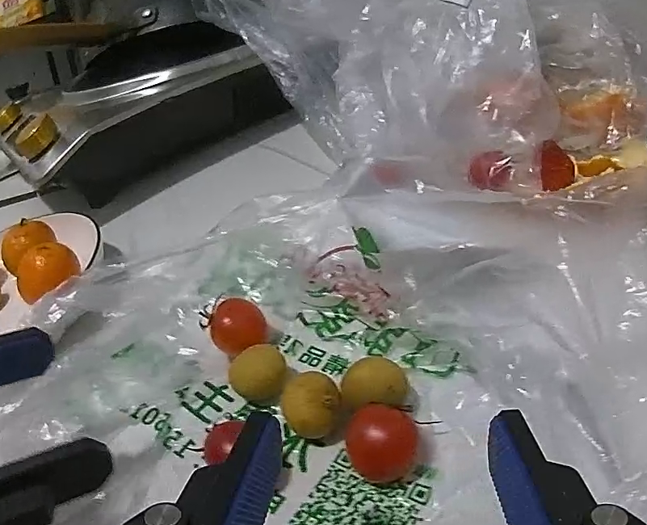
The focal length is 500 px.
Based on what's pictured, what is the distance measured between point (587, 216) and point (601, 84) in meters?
0.247

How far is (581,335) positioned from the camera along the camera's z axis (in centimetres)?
13.7

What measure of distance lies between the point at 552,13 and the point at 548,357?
300 mm

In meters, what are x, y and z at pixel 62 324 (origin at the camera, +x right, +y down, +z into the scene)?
(-0.141, 0.031, 0.240)

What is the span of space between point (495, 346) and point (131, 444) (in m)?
0.165

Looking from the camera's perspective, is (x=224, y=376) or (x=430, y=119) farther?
(x=430, y=119)

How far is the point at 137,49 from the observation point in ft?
1.672

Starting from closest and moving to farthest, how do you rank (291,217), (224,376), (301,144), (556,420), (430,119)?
(556,420) → (224,376) → (291,217) → (430,119) → (301,144)

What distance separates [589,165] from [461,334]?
185 mm

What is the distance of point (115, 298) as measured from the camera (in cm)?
26.5

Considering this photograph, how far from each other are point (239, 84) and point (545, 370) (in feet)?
1.293

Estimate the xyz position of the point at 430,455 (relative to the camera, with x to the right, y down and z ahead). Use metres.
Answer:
(0.040, 0.075, 0.178)

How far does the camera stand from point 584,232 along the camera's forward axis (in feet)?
0.465

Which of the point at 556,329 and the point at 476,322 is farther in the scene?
the point at 476,322

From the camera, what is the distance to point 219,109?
45.9 centimetres

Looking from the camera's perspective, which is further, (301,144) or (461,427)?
(301,144)

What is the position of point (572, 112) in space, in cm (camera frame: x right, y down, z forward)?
(18.0, -11.4, 32.3)

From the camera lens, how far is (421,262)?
0.207 m

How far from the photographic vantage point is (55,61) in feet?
3.744

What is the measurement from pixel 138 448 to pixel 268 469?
12.8cm

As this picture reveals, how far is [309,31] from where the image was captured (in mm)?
332

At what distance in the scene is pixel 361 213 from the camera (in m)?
0.236

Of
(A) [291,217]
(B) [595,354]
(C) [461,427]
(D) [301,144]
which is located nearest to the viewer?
(B) [595,354]
